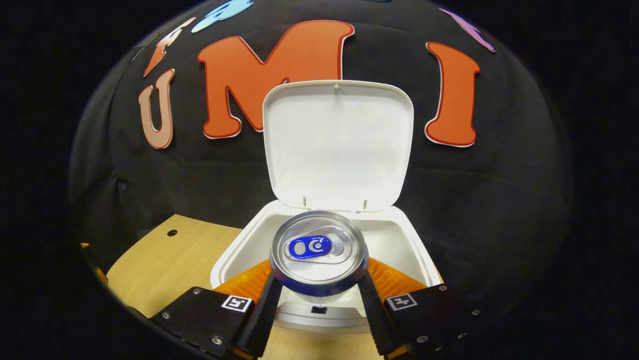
The real-world distance between the blue pop can at (318, 252) and the raised lid at (338, 143) is approximately 15.3 centimeters.
The real-world distance between pixel (213, 217) and pixel (369, 74) is approximately 69.8 centimeters.
The real-world distance between pixel (246, 275) and pixel (260, 281) is approximately 1.4 centimeters.
The real-world distance between pixel (459, 156) and pixel (283, 133) is approximately 39.7 centimeters.
The z-distance from the camera to the raised lid at (338, 143) is 20.6 centimeters.
In this image, the depth of the blue pop can at (318, 252) is roughly 9.3 centimeters.
Pixel (437, 183) appears at a camera distance of 35.6 centimeters.
